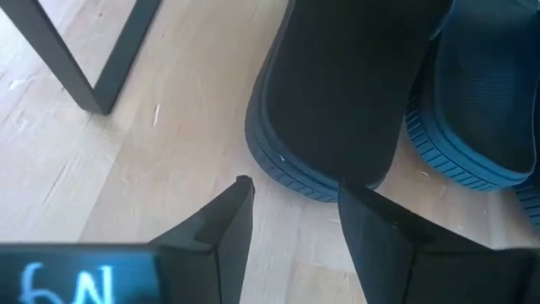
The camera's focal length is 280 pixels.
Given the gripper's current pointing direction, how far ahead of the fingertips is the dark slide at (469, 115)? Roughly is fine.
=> 6 cm.
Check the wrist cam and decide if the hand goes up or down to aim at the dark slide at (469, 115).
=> Up.
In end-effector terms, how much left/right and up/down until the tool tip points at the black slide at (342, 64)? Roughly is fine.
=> 3 cm right and 5 cm up.
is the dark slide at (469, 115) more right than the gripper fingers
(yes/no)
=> Yes.
